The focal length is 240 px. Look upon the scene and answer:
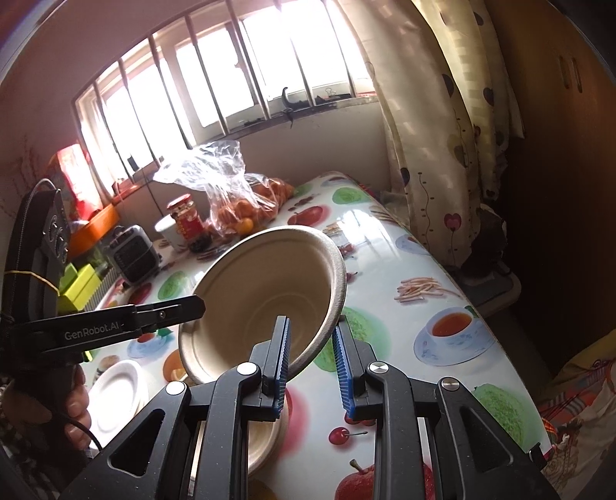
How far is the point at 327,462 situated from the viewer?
0.149 meters

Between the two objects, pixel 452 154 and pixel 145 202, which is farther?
pixel 145 202

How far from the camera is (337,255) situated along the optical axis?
138 millimetres

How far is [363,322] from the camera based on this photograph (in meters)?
0.258

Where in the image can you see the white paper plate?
(116,392)

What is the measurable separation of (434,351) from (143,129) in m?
0.945

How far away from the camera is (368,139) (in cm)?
65.8

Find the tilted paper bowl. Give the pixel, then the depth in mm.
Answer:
(266,292), 191 mm

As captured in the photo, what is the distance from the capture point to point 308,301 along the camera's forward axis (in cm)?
17.4

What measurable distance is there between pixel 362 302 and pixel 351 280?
4.3cm

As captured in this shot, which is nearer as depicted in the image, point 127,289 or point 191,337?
point 191,337

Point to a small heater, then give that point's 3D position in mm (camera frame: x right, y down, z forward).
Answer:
[133, 256], at (-426, -12, 466)

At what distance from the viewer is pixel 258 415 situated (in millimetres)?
65

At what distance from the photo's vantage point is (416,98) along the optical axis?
0.363 meters

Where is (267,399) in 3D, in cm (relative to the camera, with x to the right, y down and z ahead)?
(-1.3, 4.6, 6.9)

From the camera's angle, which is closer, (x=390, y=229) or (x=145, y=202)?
(x=390, y=229)

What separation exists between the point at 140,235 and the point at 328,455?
57.9cm

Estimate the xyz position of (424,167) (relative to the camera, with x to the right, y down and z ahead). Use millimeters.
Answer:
(251, -202, 438)

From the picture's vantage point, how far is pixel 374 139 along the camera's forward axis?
0.657 meters

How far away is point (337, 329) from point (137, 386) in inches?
11.91
